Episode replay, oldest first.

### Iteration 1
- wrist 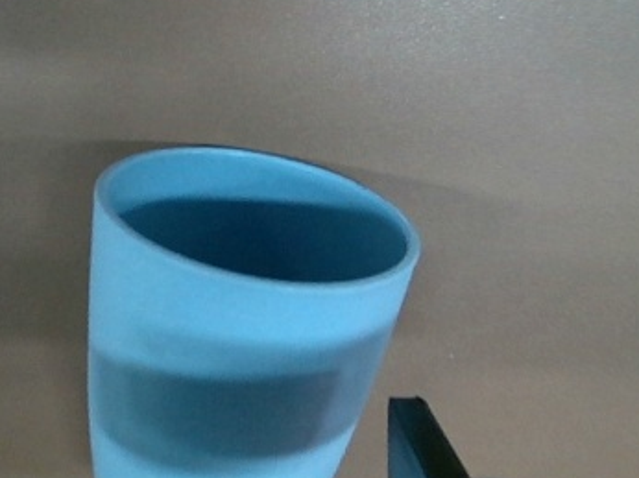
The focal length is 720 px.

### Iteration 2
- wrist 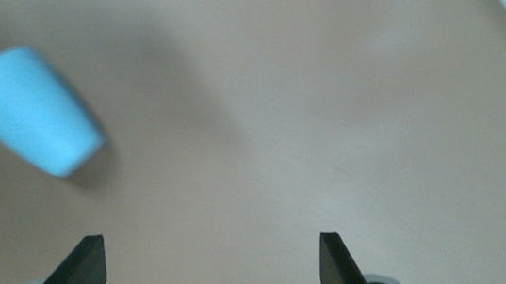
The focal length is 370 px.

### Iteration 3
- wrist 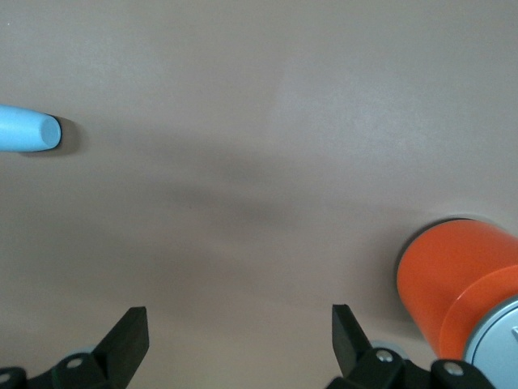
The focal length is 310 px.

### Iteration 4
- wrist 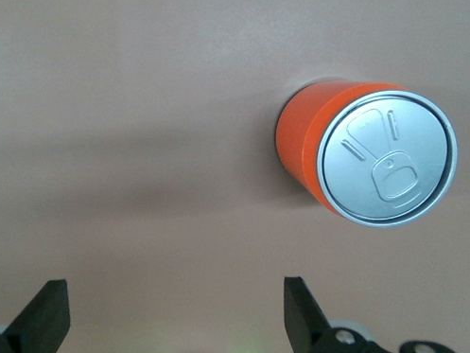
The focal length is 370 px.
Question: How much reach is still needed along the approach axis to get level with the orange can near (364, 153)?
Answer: 26.4 centimetres

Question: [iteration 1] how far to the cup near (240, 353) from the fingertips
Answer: 2.9 centimetres

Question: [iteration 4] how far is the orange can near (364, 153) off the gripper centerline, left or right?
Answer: right 20.4 centimetres

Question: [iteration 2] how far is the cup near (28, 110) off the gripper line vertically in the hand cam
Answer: up 4.1 centimetres

